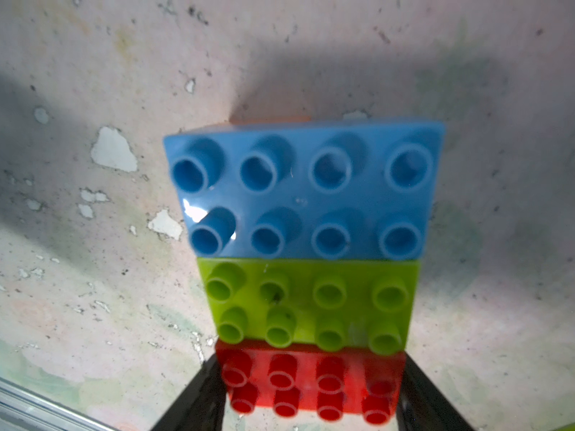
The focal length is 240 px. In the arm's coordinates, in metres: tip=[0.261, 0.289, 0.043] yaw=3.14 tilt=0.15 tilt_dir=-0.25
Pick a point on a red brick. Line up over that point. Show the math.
Red brick: pixel (313, 384)
Where the gripper would land: (304, 360)
Gap right in the image ~ 0.005 m
Gap up in the image ~ 0.004 m
Image right, in the arm's axes = (cos(yaw), sin(yaw)) = (cos(3.14), sin(3.14)) = (-1.000, 0.002)
Image up, in the arm's axes = (-sin(yaw), cos(yaw)) = (-0.002, -1.000)
Move = gap right * image right + gap up * image up = 0.005 * (-1.000, 0.002) + 0.004 * (-0.002, -1.000) = (-0.005, -0.004) m
Target = tip + move = (0.261, 0.289) + (-0.005, -0.004) = (0.256, 0.285) m
Length of the move = sqrt((-0.005)**2 + (-0.004)**2) = 0.006 m
Lined up to begin with (within 0.02 m)? 0.006 < 0.02, so yes
